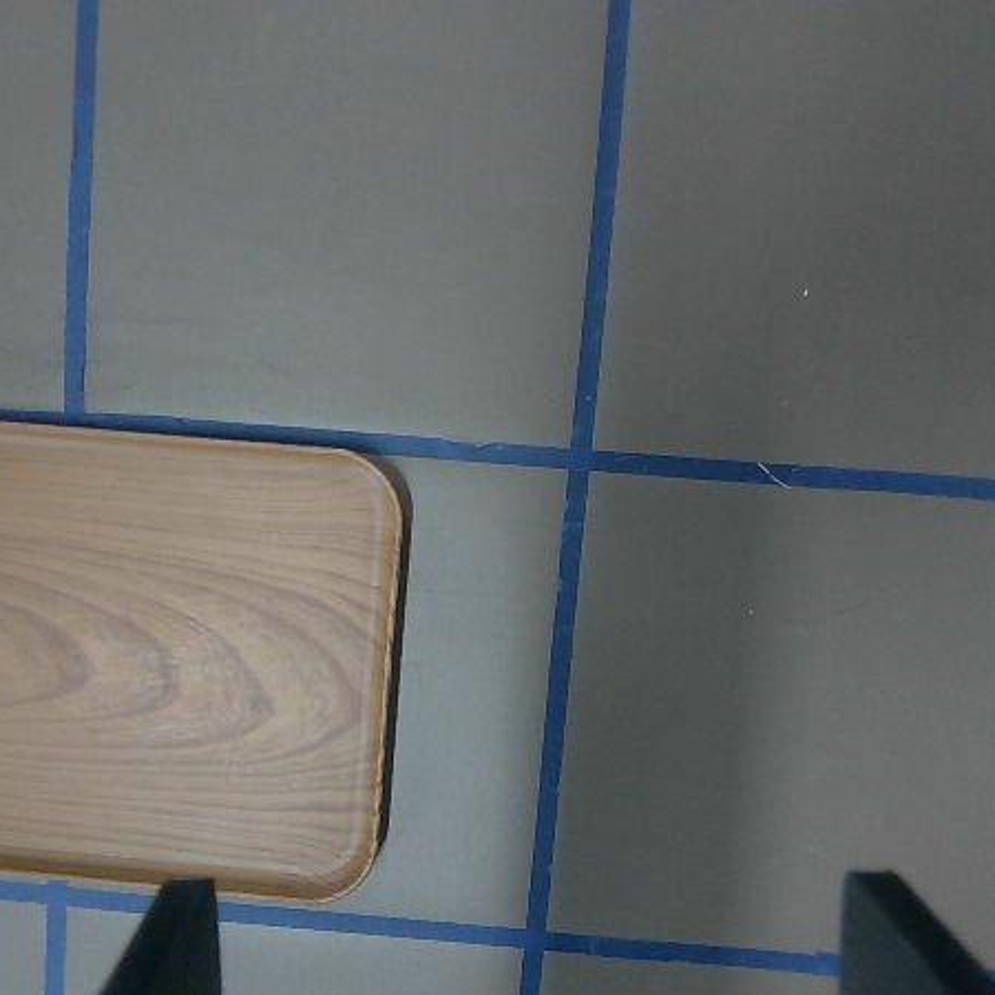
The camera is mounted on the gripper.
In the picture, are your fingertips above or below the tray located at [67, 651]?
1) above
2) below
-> 2
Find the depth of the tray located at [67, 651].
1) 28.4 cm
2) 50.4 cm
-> 2
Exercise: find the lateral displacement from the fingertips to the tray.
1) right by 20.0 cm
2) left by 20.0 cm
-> 2
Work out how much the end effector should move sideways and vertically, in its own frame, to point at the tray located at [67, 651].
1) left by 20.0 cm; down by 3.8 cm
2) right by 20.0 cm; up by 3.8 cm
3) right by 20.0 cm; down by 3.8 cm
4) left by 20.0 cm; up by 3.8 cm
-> 1
